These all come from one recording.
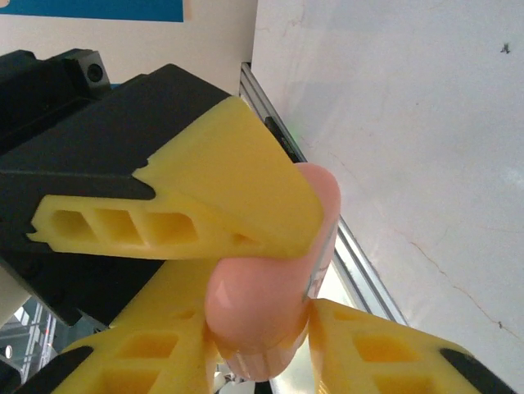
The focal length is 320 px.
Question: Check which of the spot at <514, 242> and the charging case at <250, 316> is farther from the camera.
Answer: The spot at <514, 242> is more distant.

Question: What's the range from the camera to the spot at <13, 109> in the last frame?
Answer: About 3.4 inches.

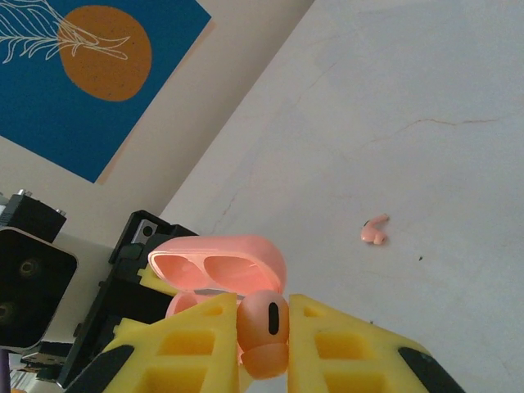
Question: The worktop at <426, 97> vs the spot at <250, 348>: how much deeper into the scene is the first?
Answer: About 10.3 inches further away.

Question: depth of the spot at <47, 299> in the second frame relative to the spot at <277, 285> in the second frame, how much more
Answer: The gap is 1.6 inches.

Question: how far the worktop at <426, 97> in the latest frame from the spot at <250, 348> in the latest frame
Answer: Around 13.7 inches, point to point.

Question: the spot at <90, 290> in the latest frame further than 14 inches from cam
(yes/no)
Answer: no

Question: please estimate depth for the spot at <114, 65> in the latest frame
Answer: I'd say 23.3 inches.

